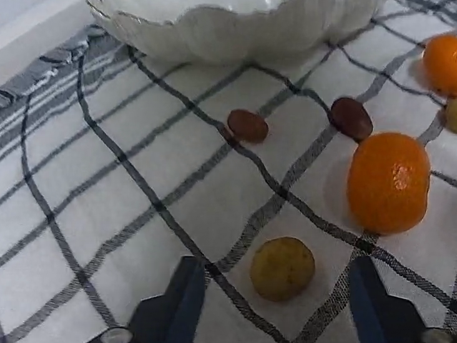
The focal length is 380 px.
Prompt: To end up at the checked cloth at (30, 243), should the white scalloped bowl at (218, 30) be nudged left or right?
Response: Left.

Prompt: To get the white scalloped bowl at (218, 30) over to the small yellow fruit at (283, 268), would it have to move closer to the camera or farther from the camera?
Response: Closer.

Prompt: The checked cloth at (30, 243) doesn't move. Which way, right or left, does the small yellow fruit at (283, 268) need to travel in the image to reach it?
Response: Left.

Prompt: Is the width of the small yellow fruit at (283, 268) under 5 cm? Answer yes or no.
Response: Yes.

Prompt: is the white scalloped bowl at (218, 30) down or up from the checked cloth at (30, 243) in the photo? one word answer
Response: Up.

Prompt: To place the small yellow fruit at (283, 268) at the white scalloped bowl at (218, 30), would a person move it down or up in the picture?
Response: Up.

